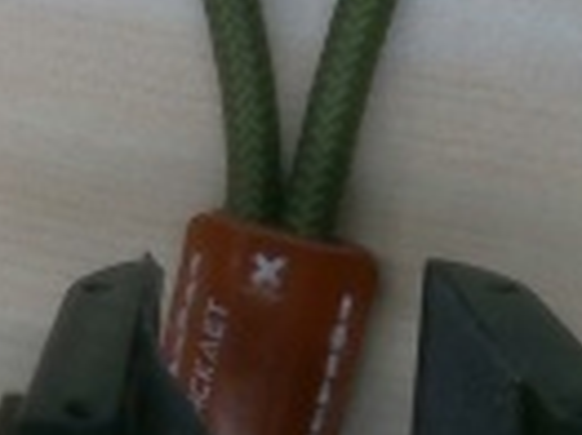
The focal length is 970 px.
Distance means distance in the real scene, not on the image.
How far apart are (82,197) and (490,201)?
0.055 metres

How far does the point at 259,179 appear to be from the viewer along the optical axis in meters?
0.124

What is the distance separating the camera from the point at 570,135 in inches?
4.99

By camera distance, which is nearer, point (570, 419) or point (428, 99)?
point (570, 419)

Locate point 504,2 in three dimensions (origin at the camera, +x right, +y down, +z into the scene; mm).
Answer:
(26, -27, 125)

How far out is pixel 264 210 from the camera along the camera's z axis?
0.124 metres

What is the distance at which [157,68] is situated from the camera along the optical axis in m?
0.130

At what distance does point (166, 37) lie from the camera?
0.423ft

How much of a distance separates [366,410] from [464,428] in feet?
0.151

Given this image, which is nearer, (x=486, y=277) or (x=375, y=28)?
(x=486, y=277)

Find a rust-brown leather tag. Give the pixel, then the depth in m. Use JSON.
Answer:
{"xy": [273, 375], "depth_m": 0.121}

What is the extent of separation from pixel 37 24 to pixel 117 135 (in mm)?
18

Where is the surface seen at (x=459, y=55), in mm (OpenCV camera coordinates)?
(21, -20, 127)

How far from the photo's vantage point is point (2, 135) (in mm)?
132

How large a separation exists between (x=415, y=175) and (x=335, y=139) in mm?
14

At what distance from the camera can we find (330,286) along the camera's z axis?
0.395 feet

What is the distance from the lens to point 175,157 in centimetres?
13.1

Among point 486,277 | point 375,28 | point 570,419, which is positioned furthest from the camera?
point 375,28
